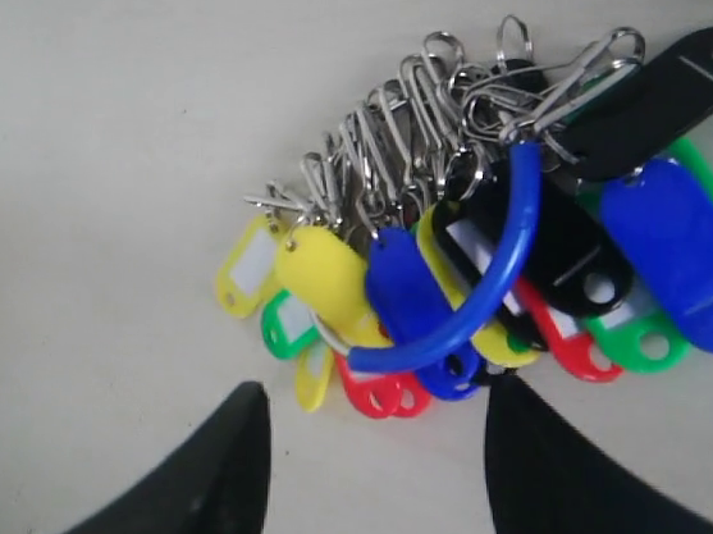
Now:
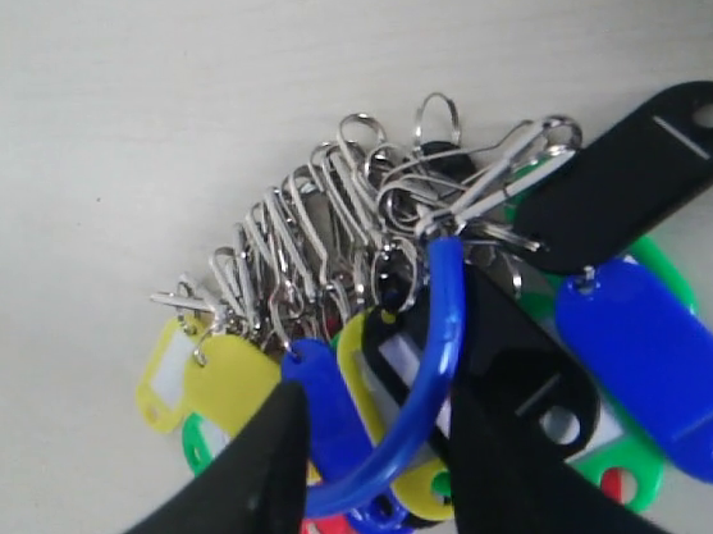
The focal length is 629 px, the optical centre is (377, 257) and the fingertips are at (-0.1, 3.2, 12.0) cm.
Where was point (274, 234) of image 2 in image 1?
[362, 142]
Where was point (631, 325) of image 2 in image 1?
[666, 217]
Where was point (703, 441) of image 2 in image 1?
[710, 317]
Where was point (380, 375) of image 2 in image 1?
[449, 254]
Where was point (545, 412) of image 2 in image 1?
[586, 278]
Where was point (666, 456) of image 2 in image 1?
[677, 329]
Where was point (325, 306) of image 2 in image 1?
[403, 207]
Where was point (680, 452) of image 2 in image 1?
[689, 326]
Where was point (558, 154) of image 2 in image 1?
[619, 67]
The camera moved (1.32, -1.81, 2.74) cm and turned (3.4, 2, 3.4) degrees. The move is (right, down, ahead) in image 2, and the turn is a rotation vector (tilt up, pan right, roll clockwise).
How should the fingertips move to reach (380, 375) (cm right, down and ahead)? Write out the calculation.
Same point in image 1: (449, 254)
Lens distortion: small
With the camera's turn undone = (449, 254) rotated by (-3.4, -2, -3.4) degrees = (428, 288)
Shift in y = 288 - 375 = -87 px
Pixels from centre = 288 - 257 = 31 px
Depth = (focal length * move down - pixels from centre * move ahead) / shift = (629 * (-1.81) - 31 * 2.74) / (-87) = (-1138.49 - 84.94) / (-87) = -1223.43 / (-87) = 14.1 cm
Right of the camera = (x - centre x) * depth / focal length = (380 - 377) * 14.1 / 629 = 0.1 cm
Down from the camera = (y - centre y) * depth / focal length = (375 - 257) * 14.1 / 629 = 2.6 cm
From the fingertips = (right, down, depth) - fingertips = (0.1, 2.6, 14.1) - (-0.1, 3.2, 12.0) = (0.2, -0.6, 2.1) cm
Between the fingers? no
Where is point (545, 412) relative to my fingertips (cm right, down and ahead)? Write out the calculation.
Same point in image 1: (586, 278)
Lens distortion: small
With the camera's turn undone = (586, 278) rotated by (-3.4, -2, -3.4) degrees = (564, 303)
Shift in y = 303 - 412 = -109 px
Pixels from centre = 303 - 257 = 46 px
Depth = (focal length * move down - pixels from centre * move ahead) / shift = (629 * (-1.81) - 46 * 2.74) / (-109) = (-1138.49 - 126.04) / (-109) = -1264.53 / (-109) = 11.6 cm
Right of the camera = (x - centre x) * depth / focal length = (545 - 377) * 11.6 / 629 = 3.1 cm
Down from the camera = (y - centre y) * depth / focal length = (412 - 257) * 11.6 / 629 = 2.9 cm
From the fingertips = (right, down, depth) - fingertips = (3.1, 2.9, 11.6) - (-0.1, 3.2, 12.0) = (3.2, -0.3, -0.4) cm
Between the fingers? maybe
